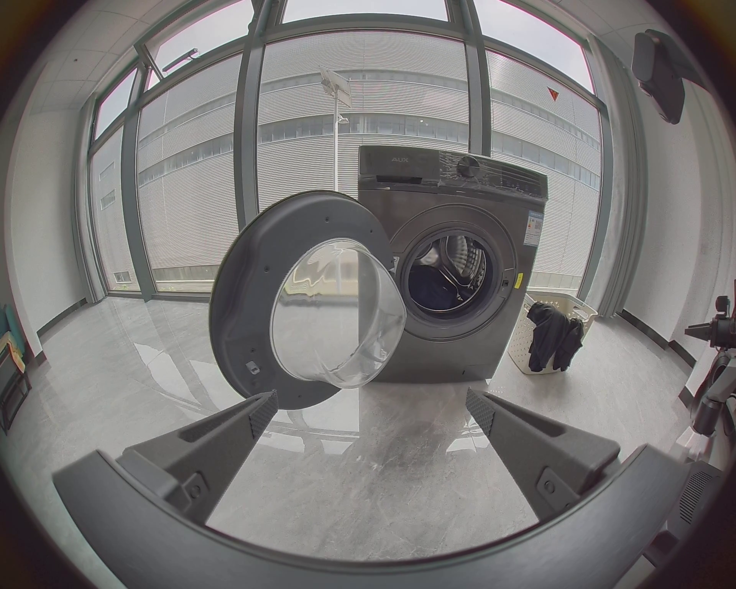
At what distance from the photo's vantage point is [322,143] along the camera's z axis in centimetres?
105.8

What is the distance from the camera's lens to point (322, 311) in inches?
13.84

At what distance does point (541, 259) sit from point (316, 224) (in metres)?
1.86

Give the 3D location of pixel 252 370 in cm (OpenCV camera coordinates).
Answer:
(-17.5, 11.5, 26.5)

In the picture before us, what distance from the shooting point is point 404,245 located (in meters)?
0.56

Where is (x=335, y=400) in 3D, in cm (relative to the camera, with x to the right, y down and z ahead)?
(-12.1, 41.0, 70.6)

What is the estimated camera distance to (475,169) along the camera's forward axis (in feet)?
1.45

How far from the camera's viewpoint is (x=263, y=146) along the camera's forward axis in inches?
41.44

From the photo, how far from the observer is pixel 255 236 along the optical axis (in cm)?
23.6

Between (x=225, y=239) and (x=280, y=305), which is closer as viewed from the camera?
(x=280, y=305)

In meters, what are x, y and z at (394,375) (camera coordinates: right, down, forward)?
(0.106, 0.323, 0.760)

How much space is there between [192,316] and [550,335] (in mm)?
2145

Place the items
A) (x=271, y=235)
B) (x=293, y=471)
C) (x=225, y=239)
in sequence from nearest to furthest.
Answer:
1. (x=271, y=235)
2. (x=293, y=471)
3. (x=225, y=239)

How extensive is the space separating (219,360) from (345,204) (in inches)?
12.80

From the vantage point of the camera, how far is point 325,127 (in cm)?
101.0

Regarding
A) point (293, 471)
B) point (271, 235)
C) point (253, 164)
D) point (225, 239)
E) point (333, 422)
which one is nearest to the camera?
point (271, 235)

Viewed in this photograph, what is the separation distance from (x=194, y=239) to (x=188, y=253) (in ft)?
0.57

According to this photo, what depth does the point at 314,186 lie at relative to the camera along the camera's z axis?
1172mm

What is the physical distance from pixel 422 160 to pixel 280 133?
1.16 metres

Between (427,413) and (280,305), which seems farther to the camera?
(427,413)

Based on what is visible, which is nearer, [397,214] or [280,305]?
[280,305]

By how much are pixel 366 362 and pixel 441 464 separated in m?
0.44

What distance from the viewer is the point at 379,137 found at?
1034 millimetres
